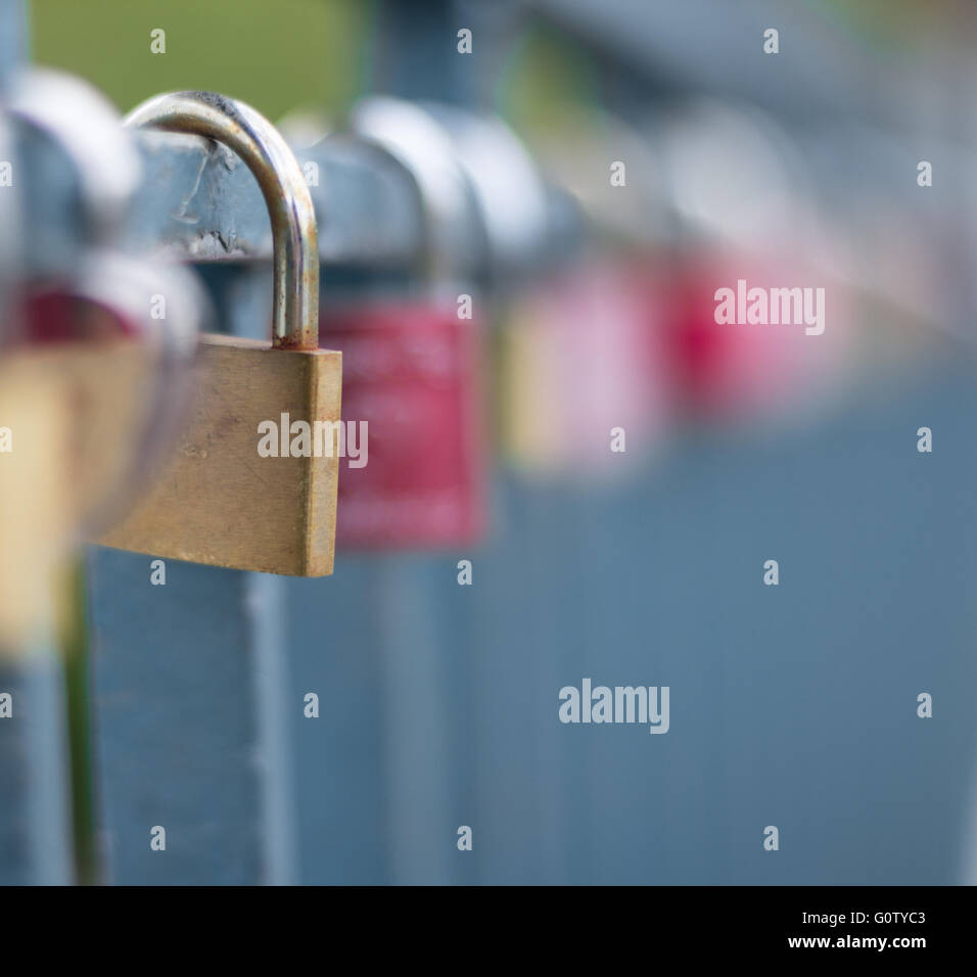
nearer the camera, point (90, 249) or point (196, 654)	Point (90, 249).
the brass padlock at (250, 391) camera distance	300 mm.
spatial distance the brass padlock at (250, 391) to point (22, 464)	37 mm.
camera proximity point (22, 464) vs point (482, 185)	Point (22, 464).
